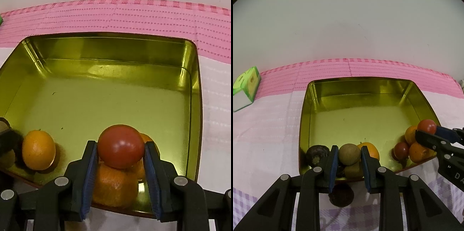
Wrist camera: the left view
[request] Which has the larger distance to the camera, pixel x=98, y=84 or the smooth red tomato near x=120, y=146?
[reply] Pixel x=98, y=84.
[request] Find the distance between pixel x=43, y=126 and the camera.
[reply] 0.206m.
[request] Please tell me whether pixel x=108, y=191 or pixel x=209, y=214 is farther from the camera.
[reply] Pixel x=108, y=191.
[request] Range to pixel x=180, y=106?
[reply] 0.194m.
